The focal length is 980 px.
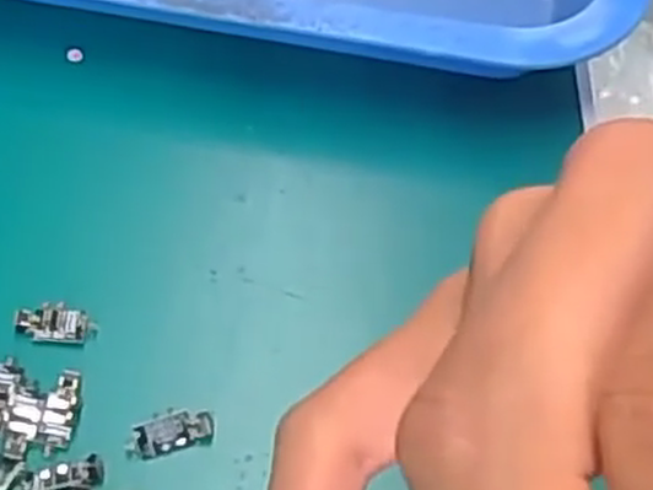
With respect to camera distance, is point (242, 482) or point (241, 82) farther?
point (241, 82)

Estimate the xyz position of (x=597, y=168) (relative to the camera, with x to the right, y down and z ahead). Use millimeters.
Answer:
(35, -10, 133)

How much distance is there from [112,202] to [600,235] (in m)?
0.252

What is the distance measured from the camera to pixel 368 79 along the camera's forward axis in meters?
0.369

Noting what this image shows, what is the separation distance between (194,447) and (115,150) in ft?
0.408

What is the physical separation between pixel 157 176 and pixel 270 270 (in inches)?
2.37

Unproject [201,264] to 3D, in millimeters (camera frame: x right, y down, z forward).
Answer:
(-43, 7, 334)

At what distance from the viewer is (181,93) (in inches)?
14.82

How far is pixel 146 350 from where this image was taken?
31.3 cm

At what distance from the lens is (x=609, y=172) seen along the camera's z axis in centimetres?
13.2

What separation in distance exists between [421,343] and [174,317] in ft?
0.559

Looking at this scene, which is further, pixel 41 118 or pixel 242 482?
pixel 41 118

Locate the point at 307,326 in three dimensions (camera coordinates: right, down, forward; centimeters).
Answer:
(-0.7, 2.7, 32.4)

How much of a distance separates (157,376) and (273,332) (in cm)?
4.1

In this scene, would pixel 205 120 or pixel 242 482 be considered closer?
pixel 242 482

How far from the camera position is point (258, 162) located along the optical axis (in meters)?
0.359

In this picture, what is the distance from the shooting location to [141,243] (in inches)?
13.28

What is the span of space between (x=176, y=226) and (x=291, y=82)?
0.073 m

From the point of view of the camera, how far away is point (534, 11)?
0.400 meters

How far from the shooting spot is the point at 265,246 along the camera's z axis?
33.7cm

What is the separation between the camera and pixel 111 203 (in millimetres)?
349
